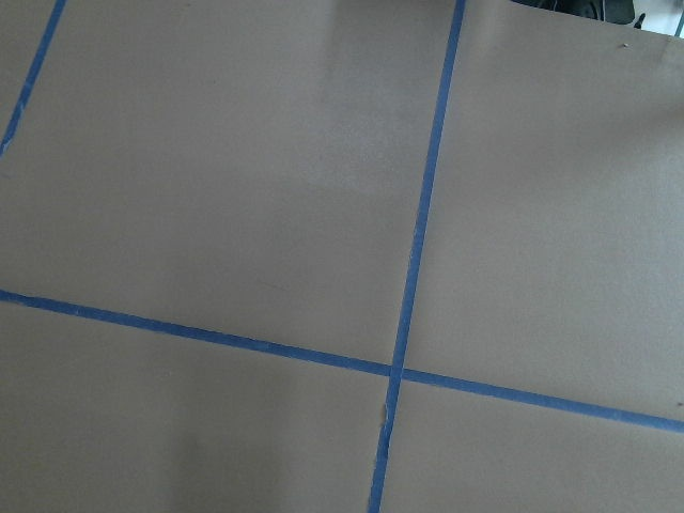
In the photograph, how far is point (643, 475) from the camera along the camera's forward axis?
432 millimetres

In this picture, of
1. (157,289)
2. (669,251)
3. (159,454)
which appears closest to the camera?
(159,454)

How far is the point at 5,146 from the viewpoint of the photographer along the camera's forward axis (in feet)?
1.527

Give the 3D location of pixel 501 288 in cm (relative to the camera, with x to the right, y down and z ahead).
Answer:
(14.8, 3.1, 46.1)

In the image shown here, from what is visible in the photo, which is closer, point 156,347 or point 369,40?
point 156,347

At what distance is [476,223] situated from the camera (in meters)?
0.473

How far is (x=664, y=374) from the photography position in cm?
45.2

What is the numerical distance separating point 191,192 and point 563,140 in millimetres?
370

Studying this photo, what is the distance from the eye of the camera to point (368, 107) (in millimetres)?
493

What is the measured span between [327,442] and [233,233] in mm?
205

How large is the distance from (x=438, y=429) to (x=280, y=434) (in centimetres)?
13.7

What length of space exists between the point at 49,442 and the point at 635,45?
68.5 centimetres

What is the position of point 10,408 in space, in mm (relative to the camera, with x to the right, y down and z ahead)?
(-282, 131, 417)

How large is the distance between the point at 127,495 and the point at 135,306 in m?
0.157

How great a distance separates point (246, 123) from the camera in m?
0.483

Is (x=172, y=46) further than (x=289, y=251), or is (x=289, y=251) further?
(x=172, y=46)

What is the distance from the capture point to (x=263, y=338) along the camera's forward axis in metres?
0.440

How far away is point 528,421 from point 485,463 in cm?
5.3

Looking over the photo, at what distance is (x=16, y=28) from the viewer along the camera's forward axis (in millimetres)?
492

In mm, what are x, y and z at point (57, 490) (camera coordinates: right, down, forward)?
(-236, 194, 405)

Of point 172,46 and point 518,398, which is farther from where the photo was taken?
point 172,46

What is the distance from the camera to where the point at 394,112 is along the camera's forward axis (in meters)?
0.493

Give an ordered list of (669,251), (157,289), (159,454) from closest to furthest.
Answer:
(159,454) → (157,289) → (669,251)
